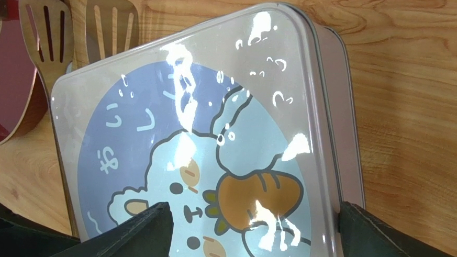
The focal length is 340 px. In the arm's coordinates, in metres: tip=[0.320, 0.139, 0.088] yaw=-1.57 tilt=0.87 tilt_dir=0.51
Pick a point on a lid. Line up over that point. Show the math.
Lid: pixel (183, 181)
Spot straight below the gripper: (265, 205)
Gap right in the picture ≈ -0.049 m
Gap up in the picture ≈ 0.008 m
Picture right, in the arm's axes = (cos(yaw), sin(yaw)) = (cos(-1.57), sin(-1.57)) = (0.001, -1.000)
Picture up, in the arm's axes = (-sin(yaw), cos(yaw)) = (1.000, 0.001)
Move = gap right · picture right + gap up · picture up = -0.049 · (0.001, -1.000) + 0.008 · (1.000, 0.001) = (0.008, 0.049) m
Target = tip + move = (0.320, 0.139) + (0.008, 0.049) = (0.328, 0.188) m
Distance to move = √(0.008² + 0.049²) = 0.050 m
Lined up before moving (within 0.02 m)? 0.050 ≥ 0.02, so no
